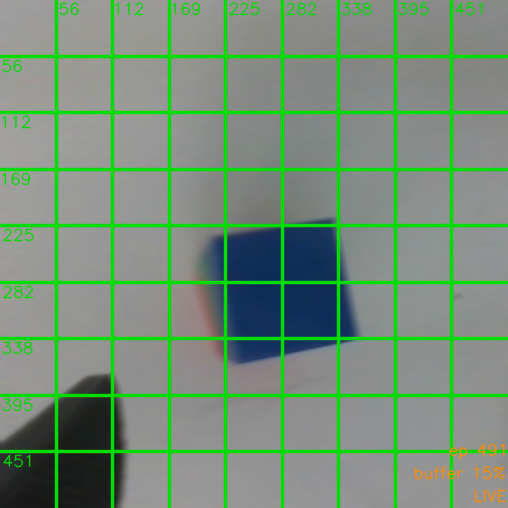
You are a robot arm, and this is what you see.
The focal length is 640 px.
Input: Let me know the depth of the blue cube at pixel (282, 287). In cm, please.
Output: 25.9
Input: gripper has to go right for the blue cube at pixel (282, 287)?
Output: no
